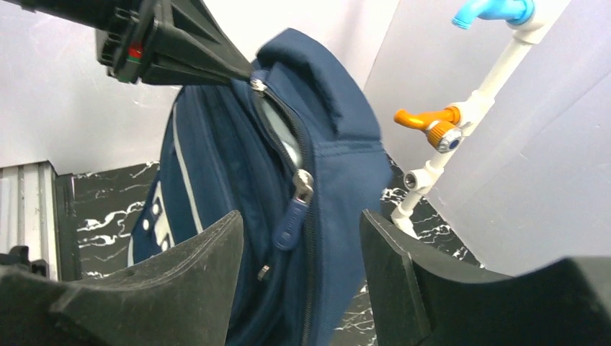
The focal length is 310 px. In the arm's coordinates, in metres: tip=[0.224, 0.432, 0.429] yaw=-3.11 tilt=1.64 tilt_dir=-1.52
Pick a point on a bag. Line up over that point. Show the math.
Bag: pixel (339, 173)
Spot straight below the gripper: (270, 277)
Gap right in the image: about 0.029 m
Gap up in the image: about 0.036 m
Image right, in the arm's axes = (cos(yaw), sin(yaw)) = (cos(-3.11), sin(-3.11)) = (-1.000, -0.032)
Image up, in the arm's axes = (-sin(yaw), cos(yaw)) = (0.032, -1.000)
Move = gap right * image right + gap up * image up = 0.029 * (-1.000, -0.032) + 0.036 * (0.032, -1.000) = (-0.028, -0.037) m
Goal = tip + move = (0.224, 0.432) + (-0.028, -0.037) = (0.196, 0.395) m
Length of the move = sqrt((-0.028)^2 + (-0.037)^2) = 0.046 m
Lined up to begin with (within 0.02 m)? 0.046 >= 0.02, so no
